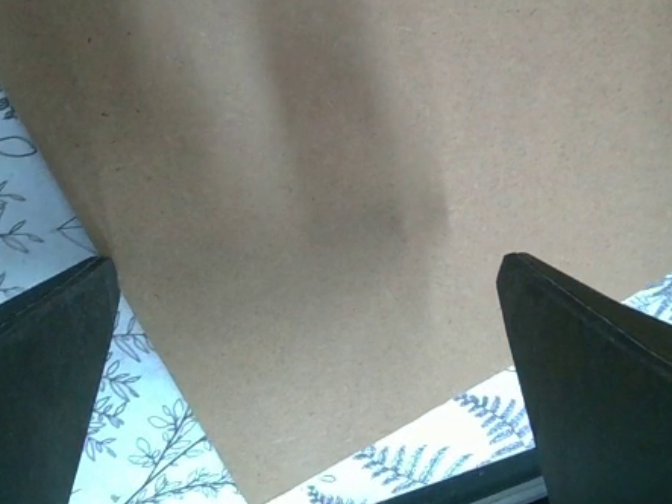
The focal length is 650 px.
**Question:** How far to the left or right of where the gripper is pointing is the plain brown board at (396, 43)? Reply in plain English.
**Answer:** Relative to the jaws, the side-to-side position of the plain brown board at (396, 43) is 2.0 cm right.

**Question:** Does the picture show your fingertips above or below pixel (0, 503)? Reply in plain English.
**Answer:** In the picture, the fingertips are above pixel (0, 503).

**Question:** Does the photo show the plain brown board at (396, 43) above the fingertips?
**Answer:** Yes.

